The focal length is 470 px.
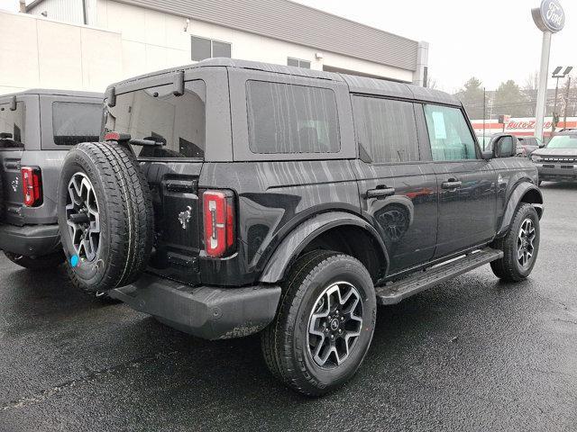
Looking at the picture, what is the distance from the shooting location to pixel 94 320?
13.7ft

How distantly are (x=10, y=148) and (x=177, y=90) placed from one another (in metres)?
3.06

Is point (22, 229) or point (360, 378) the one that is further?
point (22, 229)

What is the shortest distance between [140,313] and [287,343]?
2.11 m

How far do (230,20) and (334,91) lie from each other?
16.0 metres

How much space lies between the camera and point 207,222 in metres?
2.53

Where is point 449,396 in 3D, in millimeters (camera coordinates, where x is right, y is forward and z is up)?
(986, 2910, -1108)

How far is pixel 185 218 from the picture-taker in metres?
2.65

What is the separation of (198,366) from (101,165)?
5.12 feet

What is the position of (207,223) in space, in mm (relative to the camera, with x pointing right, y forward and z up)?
(-430, 2531, -41)

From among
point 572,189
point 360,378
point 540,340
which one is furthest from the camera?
point 572,189

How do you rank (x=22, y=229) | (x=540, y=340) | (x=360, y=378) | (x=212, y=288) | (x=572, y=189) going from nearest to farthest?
(x=212, y=288)
(x=360, y=378)
(x=540, y=340)
(x=22, y=229)
(x=572, y=189)

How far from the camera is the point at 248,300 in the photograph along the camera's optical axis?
8.34 feet

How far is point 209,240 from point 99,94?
3681 millimetres

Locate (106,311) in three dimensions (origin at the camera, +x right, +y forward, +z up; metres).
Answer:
(-1.67, 4.38, -0.88)

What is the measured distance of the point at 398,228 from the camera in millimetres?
3438

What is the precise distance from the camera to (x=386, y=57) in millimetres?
25797

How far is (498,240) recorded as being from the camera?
491cm

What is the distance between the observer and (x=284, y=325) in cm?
269

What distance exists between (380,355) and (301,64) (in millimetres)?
18952

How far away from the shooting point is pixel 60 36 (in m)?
12.4

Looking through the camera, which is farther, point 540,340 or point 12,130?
point 12,130

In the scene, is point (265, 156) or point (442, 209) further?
point (442, 209)
